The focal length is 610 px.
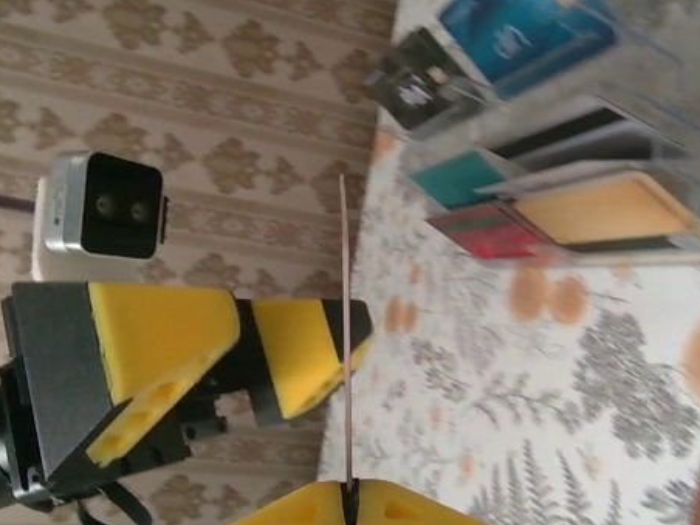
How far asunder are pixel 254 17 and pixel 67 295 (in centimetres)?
63.9

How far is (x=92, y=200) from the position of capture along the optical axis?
0.784ft

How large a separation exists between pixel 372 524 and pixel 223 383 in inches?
8.34

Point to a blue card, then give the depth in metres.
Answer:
(524, 13), 0.259 metres

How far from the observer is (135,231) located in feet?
0.84

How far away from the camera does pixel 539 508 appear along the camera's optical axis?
1.112ft

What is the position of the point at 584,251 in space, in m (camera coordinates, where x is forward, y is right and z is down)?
(0.316, 0.122, -0.006)

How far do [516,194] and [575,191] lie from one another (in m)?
0.04

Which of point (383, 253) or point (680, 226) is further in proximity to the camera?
point (383, 253)

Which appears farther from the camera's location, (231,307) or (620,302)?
(620,302)

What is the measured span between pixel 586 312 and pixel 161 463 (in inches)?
9.08

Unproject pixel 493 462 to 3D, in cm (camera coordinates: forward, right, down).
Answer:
(38.9, 9.3, 13.0)

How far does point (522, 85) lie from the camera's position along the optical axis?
292 mm

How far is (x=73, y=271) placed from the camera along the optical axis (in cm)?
24.3

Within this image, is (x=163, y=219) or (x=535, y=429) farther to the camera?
(x=535, y=429)

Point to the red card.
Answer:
[346, 301]

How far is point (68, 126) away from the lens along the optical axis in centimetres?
67.9

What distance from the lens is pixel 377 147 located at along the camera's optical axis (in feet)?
2.32

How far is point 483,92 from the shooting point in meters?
0.32
